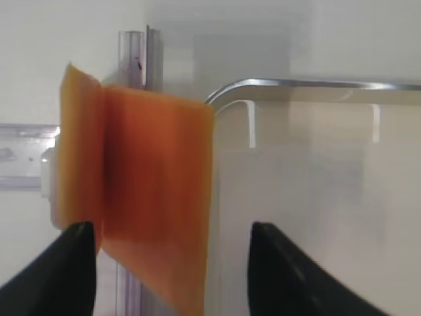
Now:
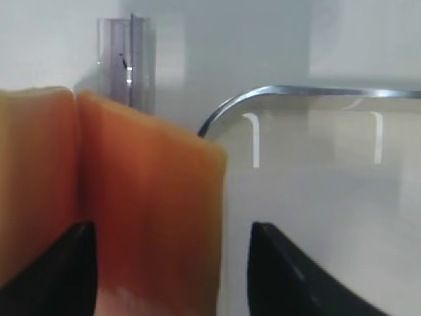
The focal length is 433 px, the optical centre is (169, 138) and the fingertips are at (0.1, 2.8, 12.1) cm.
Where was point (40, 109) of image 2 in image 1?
[91, 90]
